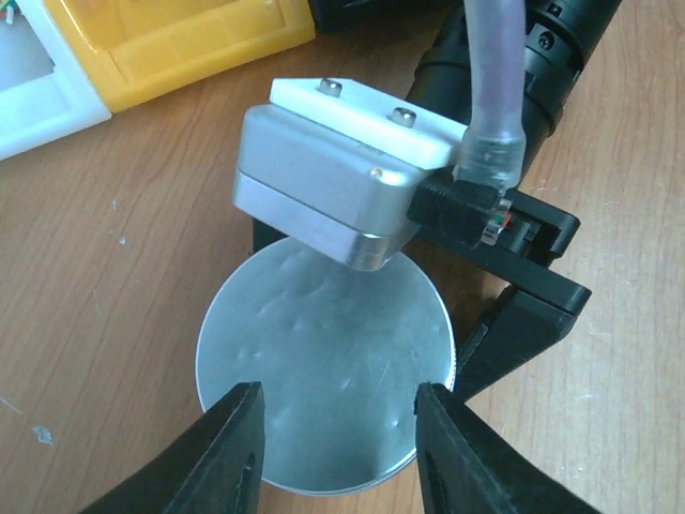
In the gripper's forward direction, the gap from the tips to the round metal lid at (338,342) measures 3.6 cm.
